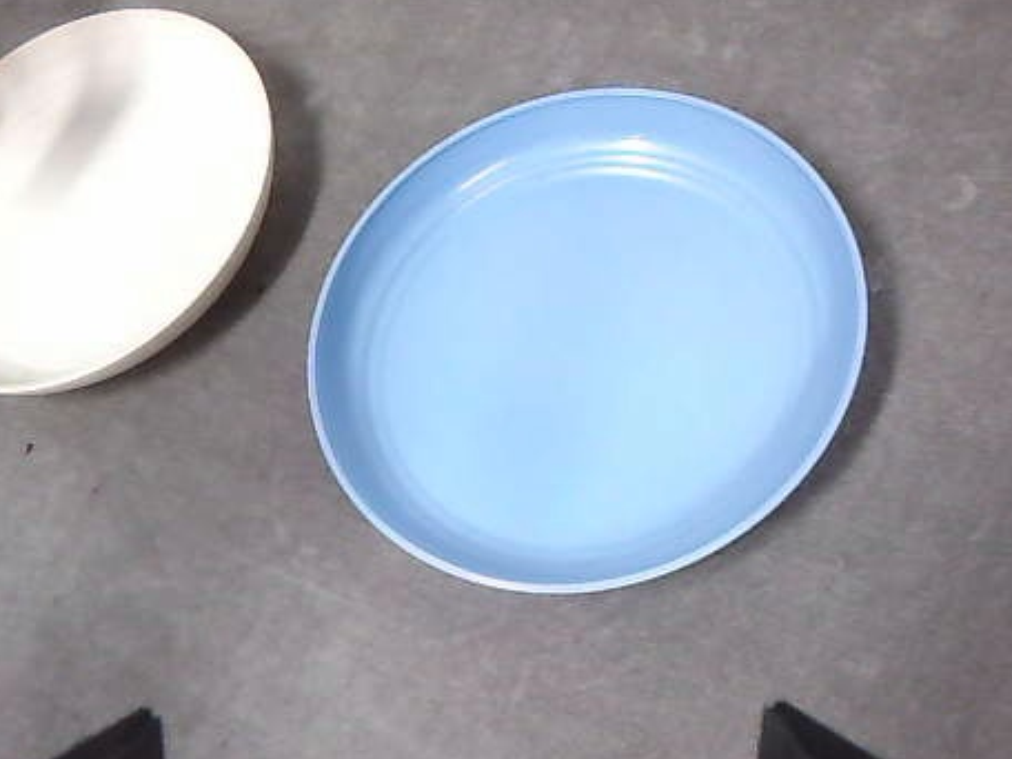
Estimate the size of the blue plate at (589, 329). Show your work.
True size ≈ 19.8 cm
Edge pixels: (311, 340), (864, 340)
Size in the image = 864 - 311 = 553 px
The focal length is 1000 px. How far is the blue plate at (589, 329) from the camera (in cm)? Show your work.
Distance from the camera = focal length * true size / size in the image = 1000 * 19.8 / 553 = 35.8 cm
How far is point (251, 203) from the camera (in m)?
0.416
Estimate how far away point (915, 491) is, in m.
0.330
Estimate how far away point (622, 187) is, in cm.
39.4
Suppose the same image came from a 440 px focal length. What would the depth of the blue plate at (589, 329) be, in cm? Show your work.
Distance from the camera = focal length * true size / size in the image = 440 * 19.8 / 553 = 15.8 cm
